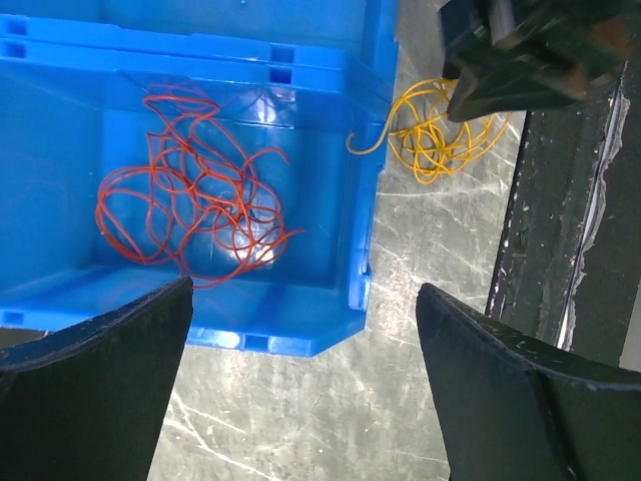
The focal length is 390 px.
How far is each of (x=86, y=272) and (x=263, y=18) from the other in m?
0.235

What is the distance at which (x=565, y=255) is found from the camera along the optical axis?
0.319 meters

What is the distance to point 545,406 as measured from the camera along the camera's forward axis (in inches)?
2.50

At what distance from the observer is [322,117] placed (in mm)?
262

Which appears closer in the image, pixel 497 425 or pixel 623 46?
pixel 497 425

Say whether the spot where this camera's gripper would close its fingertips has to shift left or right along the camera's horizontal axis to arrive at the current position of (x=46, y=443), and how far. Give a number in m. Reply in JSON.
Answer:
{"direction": "left", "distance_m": 0.044}

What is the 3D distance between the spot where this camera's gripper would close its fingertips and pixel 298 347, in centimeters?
7.7

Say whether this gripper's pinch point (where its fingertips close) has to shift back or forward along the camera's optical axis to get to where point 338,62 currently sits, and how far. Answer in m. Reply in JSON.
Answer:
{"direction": "forward", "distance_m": 0.048}

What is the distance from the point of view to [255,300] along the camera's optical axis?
10.78 inches

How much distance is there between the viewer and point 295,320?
0.798ft

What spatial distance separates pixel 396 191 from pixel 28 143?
0.836 feet

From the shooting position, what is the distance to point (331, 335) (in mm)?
232

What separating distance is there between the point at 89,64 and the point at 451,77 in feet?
0.714

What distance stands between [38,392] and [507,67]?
0.675ft

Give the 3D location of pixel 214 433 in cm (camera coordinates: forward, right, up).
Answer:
(34.1, -9.1, -16.7)

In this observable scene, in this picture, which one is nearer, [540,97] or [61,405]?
[61,405]

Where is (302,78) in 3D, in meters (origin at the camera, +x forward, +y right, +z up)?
(0.198, -0.008, 0.083)

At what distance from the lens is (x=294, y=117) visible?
0.893 feet

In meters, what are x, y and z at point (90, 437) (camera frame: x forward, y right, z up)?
(0.084, -0.049, -0.042)

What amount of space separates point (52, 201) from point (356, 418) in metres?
0.291

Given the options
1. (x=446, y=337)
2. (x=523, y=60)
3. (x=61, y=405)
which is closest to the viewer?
(x=61, y=405)

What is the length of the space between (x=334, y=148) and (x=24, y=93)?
204 mm

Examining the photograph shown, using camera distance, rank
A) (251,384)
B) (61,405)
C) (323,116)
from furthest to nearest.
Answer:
(251,384), (323,116), (61,405)

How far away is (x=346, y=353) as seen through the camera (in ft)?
1.090

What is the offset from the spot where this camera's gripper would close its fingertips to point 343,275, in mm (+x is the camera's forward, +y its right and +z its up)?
(148, 24, -6)

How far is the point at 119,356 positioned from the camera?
0.312ft
